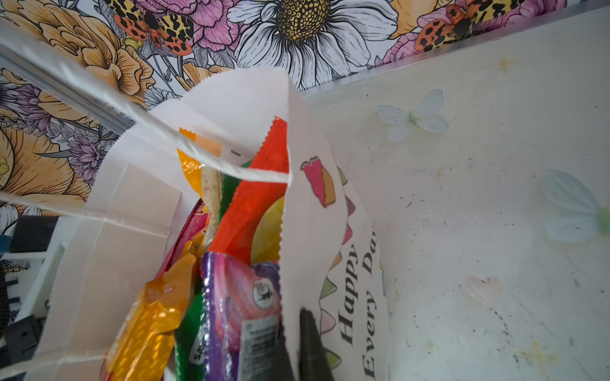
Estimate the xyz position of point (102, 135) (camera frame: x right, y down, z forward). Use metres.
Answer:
(-0.584, -0.186, 0.634)

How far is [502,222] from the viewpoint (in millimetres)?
264

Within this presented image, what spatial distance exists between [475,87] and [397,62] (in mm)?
150

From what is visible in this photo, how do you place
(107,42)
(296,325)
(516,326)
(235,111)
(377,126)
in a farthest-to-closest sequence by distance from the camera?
(107,42)
(377,126)
(516,326)
(235,111)
(296,325)

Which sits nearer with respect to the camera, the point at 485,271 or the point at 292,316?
the point at 292,316

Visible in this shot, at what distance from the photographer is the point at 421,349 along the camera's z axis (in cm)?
25.2

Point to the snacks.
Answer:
[244, 204]

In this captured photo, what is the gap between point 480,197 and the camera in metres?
0.28

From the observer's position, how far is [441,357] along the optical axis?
0.24 metres

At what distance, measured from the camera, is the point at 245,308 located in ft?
0.29

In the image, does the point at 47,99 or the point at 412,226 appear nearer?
the point at 412,226

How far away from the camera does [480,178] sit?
0.29 m

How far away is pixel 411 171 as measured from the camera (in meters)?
0.33

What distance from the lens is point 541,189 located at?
0.853 ft

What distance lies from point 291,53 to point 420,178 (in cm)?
34.2

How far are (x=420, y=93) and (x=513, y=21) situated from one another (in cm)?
18.9

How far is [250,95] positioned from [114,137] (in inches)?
29.90

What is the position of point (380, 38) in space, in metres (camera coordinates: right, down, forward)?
(0.153, -0.287, 0.401)

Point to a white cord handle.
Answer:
(160, 129)
